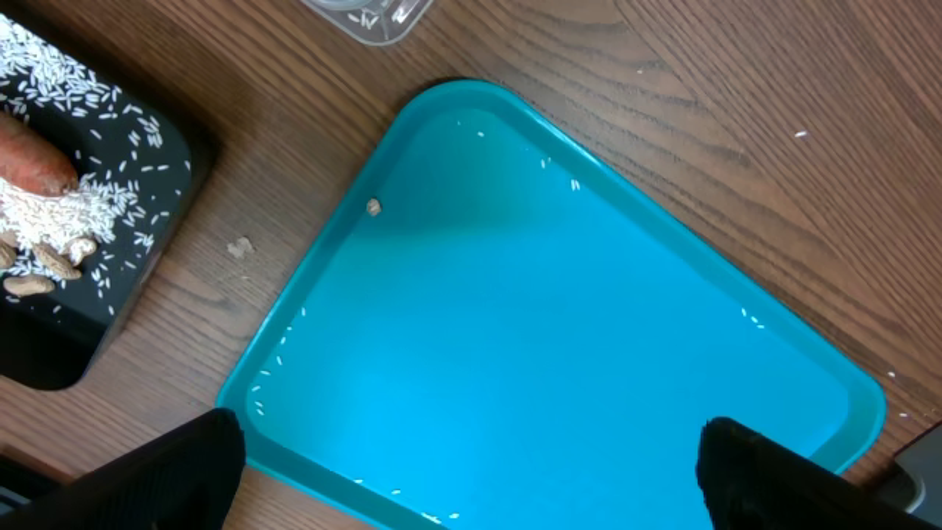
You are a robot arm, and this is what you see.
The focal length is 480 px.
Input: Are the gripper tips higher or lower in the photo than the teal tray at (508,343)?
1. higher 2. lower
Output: 2. lower
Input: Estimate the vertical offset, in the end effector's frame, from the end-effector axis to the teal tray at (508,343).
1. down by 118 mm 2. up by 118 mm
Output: 1. down by 118 mm
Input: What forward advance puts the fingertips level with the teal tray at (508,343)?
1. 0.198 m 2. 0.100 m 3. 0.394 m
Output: 1. 0.198 m
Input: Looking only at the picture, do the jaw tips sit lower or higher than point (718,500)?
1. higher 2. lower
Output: 1. higher
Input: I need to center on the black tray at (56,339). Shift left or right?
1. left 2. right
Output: 1. left
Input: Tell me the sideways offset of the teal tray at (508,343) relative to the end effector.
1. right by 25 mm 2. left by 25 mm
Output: 1. right by 25 mm
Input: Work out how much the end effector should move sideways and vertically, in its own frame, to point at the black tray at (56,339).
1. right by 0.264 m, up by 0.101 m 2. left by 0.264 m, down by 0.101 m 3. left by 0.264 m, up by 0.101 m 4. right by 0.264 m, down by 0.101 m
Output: 2. left by 0.264 m, down by 0.101 m
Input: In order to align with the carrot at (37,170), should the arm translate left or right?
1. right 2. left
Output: 2. left
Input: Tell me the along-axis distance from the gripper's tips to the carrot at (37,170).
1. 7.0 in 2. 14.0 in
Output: 1. 7.0 in
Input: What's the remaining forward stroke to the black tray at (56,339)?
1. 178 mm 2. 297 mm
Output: 1. 178 mm
